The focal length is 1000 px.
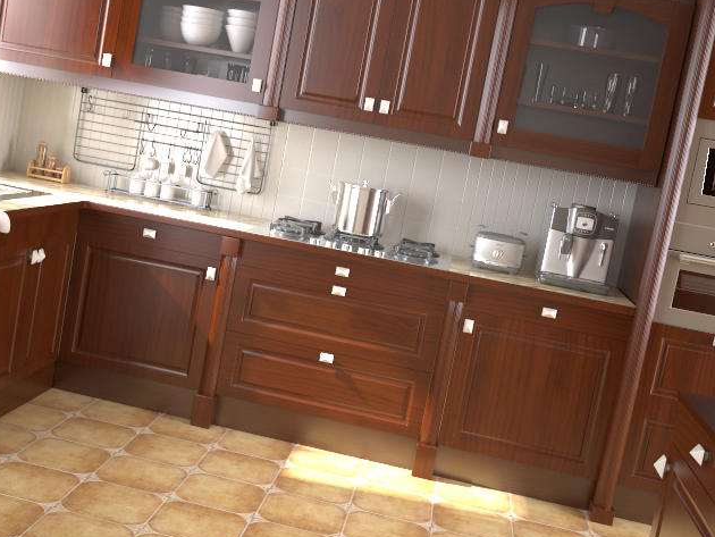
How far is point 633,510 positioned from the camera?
3.93 metres

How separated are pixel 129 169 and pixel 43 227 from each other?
3.05 feet

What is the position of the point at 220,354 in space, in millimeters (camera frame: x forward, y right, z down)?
(4010, -549, 346)

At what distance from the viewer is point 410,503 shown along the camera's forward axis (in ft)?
12.0

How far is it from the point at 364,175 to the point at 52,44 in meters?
1.45

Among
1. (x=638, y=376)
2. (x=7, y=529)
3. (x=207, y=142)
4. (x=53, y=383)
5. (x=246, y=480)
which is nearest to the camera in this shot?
(x=7, y=529)

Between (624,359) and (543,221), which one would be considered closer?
(624,359)

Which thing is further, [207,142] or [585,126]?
[207,142]

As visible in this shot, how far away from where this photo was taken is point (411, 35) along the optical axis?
3911mm

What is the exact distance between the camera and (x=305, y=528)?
324 cm

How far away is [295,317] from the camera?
396cm

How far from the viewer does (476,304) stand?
388 centimetres

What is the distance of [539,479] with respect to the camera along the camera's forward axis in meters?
3.96

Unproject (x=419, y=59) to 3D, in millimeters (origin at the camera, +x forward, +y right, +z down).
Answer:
(3913, 240, -814)

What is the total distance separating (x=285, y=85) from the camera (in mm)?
3982

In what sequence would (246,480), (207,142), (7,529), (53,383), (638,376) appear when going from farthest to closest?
(207,142)
(53,383)
(638,376)
(246,480)
(7,529)

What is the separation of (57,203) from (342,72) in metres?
1.22

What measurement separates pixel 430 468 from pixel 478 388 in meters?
0.36

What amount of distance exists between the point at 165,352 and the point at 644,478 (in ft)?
6.27

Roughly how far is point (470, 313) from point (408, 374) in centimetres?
34

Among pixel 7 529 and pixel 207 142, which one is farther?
pixel 207 142

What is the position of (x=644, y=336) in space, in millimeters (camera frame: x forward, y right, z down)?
(3755, 1039, 246)

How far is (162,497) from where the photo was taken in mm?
3245
